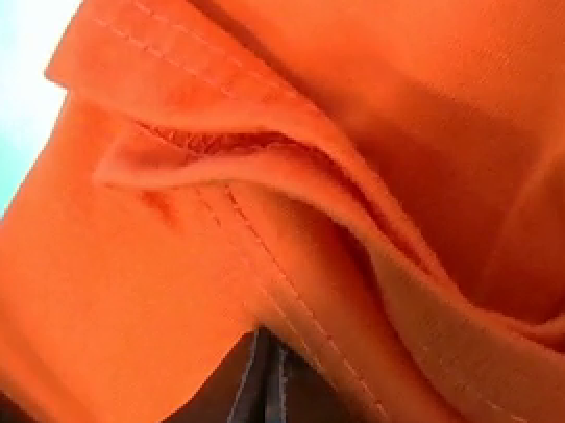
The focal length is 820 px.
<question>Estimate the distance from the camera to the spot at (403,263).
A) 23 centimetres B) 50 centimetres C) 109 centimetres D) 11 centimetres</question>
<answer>D) 11 centimetres</answer>
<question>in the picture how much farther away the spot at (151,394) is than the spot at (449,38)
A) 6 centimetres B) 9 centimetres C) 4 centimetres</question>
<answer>A) 6 centimetres</answer>
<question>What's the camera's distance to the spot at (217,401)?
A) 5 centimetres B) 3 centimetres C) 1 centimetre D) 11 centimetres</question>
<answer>D) 11 centimetres</answer>
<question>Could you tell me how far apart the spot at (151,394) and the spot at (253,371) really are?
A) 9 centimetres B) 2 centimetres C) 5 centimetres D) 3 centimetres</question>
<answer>C) 5 centimetres</answer>
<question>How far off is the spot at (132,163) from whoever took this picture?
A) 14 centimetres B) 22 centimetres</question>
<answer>A) 14 centimetres</answer>
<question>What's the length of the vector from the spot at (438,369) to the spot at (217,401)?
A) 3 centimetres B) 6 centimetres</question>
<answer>A) 3 centimetres</answer>
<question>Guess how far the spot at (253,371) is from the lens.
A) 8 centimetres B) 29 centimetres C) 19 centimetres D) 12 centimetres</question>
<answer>D) 12 centimetres</answer>
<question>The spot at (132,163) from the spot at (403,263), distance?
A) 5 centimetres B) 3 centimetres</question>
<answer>A) 5 centimetres</answer>
